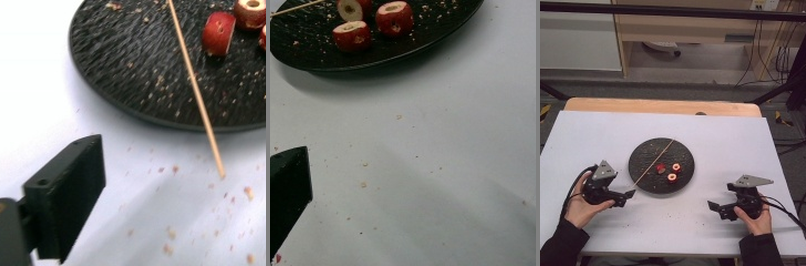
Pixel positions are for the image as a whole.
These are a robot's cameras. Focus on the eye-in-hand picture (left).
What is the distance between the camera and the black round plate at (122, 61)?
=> About 18.3 cm from the camera.
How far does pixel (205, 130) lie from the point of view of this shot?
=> It's about 13.5 cm away.
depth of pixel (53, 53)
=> Looks like 21.6 cm.
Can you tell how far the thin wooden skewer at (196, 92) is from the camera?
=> Maybe 16.3 cm.
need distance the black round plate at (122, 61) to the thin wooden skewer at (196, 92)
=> About 6.1 cm, straight-line.
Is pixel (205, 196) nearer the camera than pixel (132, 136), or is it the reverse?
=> That's pixel (205, 196).
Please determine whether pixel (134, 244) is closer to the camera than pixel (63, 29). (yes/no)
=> Yes
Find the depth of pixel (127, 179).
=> About 14.9 cm.
